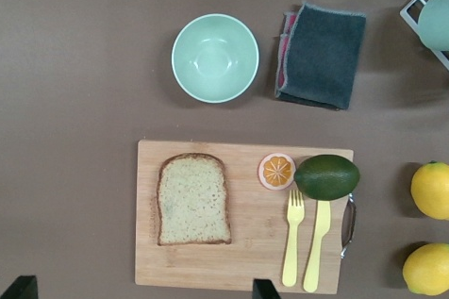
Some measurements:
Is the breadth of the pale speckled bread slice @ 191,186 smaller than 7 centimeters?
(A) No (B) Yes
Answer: A
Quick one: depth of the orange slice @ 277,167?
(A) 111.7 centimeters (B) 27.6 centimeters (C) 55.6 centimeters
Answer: C
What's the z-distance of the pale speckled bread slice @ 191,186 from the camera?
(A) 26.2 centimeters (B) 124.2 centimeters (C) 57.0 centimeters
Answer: C
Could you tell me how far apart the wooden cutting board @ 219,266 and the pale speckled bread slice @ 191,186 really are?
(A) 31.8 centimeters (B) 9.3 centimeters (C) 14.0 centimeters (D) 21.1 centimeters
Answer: C
